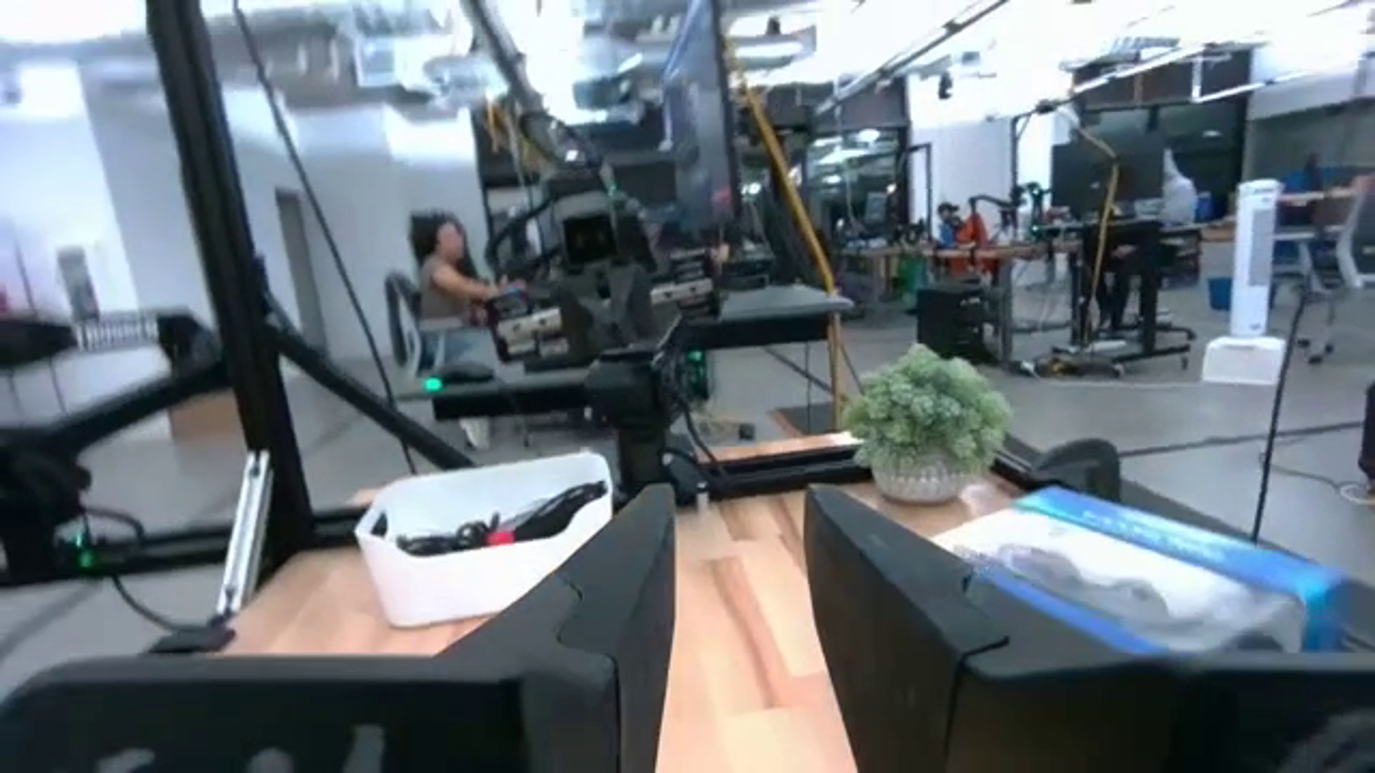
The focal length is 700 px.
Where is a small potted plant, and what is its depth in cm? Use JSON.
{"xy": [929, 415], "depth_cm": 61.1}
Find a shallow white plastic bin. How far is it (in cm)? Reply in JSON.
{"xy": [456, 587], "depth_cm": 51.8}
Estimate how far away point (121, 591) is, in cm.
68.7
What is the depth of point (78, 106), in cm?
417.3
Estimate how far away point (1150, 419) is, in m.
3.476
